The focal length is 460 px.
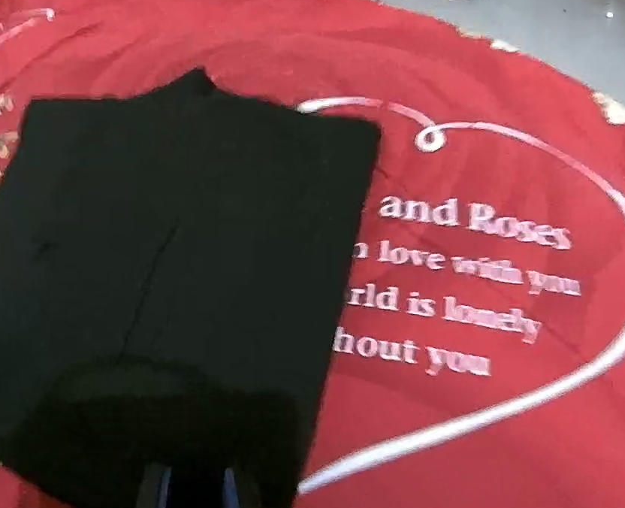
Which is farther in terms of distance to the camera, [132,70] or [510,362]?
[132,70]

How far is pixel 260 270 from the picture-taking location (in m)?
0.181

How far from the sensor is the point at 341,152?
21.7 cm

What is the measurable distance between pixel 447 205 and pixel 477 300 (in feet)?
0.161

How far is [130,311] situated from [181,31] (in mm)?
258

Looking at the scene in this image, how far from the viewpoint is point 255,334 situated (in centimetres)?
16.7

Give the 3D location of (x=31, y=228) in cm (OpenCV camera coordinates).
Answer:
(-13.5, -1.9, 19.8)

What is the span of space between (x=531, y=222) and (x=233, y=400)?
6.32 inches

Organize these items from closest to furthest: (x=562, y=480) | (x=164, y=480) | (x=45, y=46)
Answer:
(x=164, y=480), (x=562, y=480), (x=45, y=46)

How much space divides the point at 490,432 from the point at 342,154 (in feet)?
0.443

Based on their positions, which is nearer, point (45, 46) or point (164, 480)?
point (164, 480)

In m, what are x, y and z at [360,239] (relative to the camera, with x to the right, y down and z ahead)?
(0.022, -0.007, 0.205)

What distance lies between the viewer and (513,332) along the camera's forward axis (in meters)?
0.178

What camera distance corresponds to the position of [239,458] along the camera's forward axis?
14.3 cm

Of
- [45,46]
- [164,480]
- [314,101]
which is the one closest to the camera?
[164,480]

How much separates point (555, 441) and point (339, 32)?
30.8 centimetres

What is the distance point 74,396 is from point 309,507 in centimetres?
9.8

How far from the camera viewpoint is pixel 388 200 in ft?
0.711

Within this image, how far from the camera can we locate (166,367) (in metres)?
0.159

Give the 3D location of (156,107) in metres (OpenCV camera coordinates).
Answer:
(-0.082, -0.086, 0.243)

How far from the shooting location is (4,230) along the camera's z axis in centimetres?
19.9

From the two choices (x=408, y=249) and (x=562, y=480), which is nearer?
(x=562, y=480)

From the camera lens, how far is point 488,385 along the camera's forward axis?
0.166m
